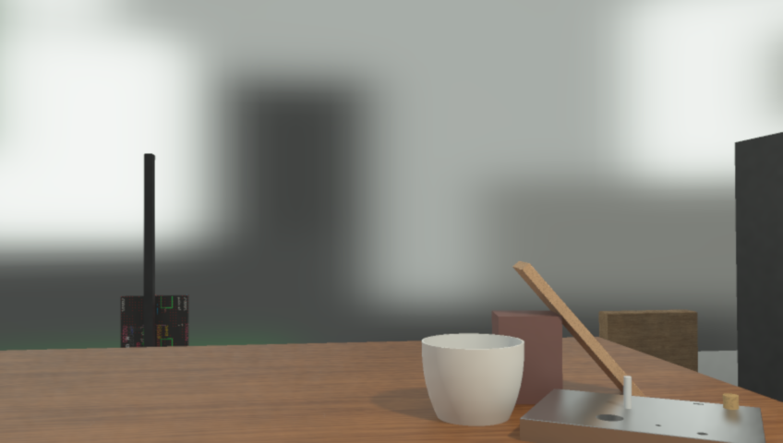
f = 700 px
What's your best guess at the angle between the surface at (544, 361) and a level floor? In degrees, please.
90 deg

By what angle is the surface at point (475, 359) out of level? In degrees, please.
88 deg

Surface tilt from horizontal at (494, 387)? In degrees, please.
80 deg

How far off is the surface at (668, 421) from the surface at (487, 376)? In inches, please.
7 inches

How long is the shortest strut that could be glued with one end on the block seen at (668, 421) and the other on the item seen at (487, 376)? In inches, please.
1 inch

